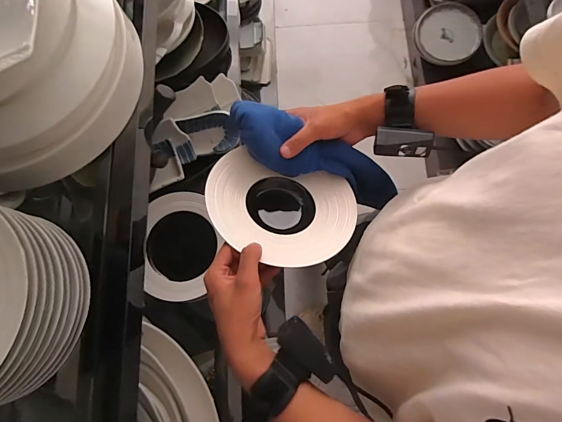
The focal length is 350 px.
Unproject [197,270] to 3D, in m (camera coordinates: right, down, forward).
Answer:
(-0.169, 0.121, 0.716)

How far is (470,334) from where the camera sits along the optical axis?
0.769 feet

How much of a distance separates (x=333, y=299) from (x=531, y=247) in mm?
385

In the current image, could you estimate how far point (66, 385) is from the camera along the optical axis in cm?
54.9

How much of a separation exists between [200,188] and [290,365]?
1.524 feet

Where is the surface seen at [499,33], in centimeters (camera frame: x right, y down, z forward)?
(81.2, -65.9, 132.5)

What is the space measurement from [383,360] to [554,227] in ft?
0.69

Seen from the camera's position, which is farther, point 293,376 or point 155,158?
point 155,158

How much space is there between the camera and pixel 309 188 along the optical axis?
49.4 cm

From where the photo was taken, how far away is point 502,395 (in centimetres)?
19.3

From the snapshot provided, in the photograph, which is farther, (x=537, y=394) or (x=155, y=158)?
(x=155, y=158)

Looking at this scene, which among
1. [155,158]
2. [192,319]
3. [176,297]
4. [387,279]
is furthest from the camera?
[192,319]

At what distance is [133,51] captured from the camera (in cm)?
50.7

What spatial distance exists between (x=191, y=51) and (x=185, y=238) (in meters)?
0.44

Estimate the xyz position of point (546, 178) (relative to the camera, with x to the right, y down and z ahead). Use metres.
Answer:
(0.160, -0.019, 0.215)

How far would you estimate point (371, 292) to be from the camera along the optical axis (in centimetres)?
37.5

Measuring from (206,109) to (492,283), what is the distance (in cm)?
69.2

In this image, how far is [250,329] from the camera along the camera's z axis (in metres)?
0.37

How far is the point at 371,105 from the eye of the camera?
45.7 centimetres

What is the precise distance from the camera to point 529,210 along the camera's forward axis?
22.1cm

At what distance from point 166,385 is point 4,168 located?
433mm

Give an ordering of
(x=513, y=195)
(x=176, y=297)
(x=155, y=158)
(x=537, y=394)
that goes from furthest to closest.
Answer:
(x=176, y=297)
(x=155, y=158)
(x=513, y=195)
(x=537, y=394)

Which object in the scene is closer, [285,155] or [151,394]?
[285,155]
